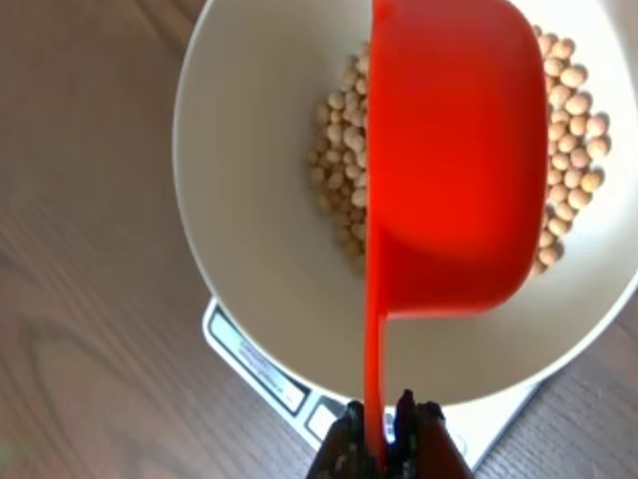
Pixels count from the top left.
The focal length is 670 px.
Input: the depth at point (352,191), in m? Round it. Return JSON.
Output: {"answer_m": 0.27}
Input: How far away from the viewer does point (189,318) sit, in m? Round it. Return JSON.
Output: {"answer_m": 0.38}
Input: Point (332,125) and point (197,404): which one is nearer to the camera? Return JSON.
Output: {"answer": "point (332,125)"}
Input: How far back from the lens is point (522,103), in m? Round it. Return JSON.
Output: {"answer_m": 0.09}
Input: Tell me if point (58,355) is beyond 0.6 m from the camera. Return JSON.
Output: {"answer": false}
